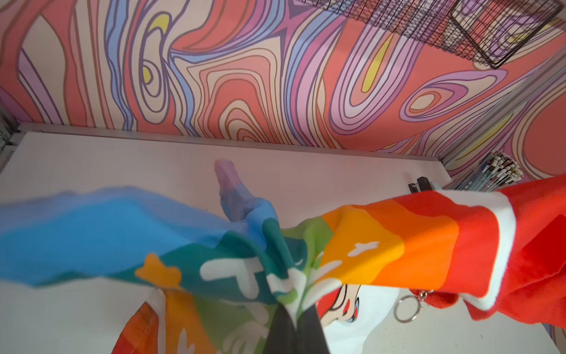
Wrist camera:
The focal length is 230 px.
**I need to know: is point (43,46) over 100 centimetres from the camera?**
No.

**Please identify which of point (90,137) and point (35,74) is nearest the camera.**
Point (35,74).

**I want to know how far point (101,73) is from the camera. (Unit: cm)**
About 43.8 centimetres.

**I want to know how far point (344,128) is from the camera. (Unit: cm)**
About 65.0 centimetres.

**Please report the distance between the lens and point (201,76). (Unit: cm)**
About 47.1 centimetres.

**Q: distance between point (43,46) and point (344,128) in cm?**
About 63.8 centimetres.

